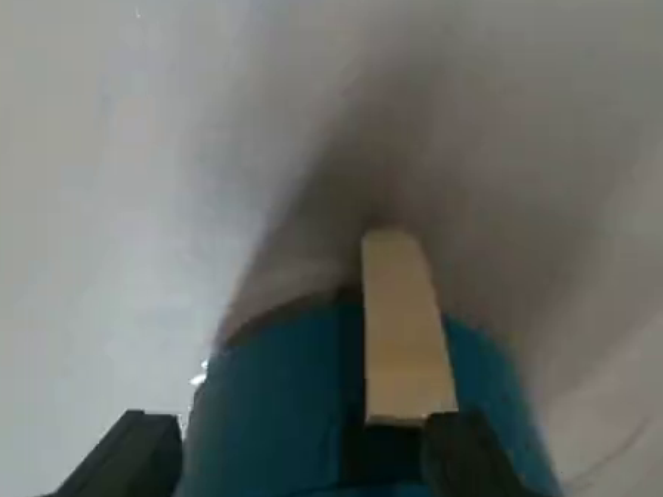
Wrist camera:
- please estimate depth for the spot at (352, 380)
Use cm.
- 27.5 centimeters.
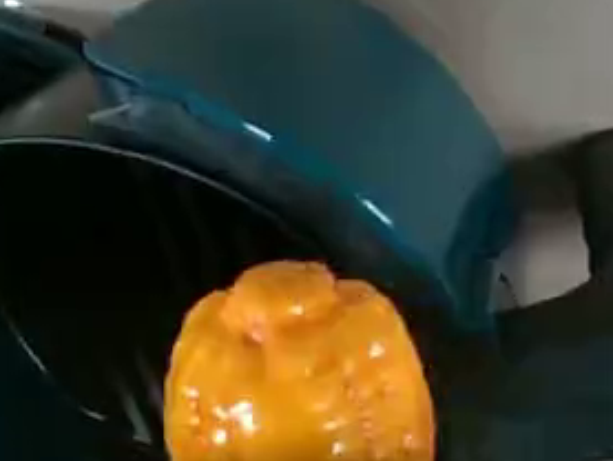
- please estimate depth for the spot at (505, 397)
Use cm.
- 19.1 centimeters.
